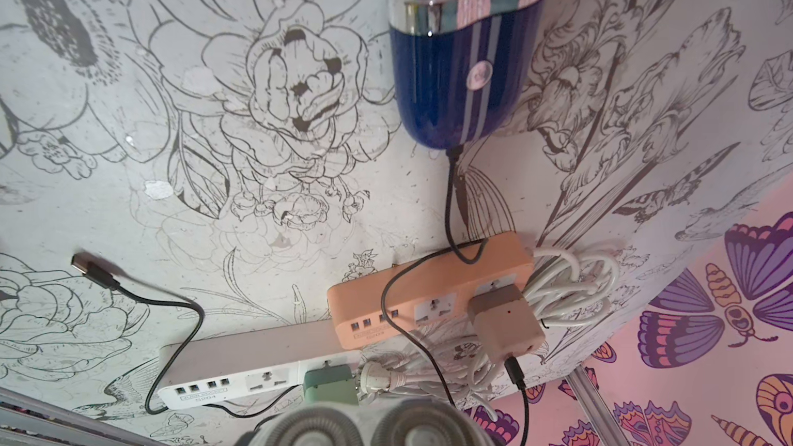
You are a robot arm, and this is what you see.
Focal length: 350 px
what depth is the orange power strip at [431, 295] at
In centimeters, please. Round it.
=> 26 cm or so.
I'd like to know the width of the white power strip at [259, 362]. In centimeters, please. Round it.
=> 5 cm
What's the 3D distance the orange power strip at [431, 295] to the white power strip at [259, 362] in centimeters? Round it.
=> About 14 cm.
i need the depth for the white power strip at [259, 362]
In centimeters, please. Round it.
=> Maybe 27 cm.
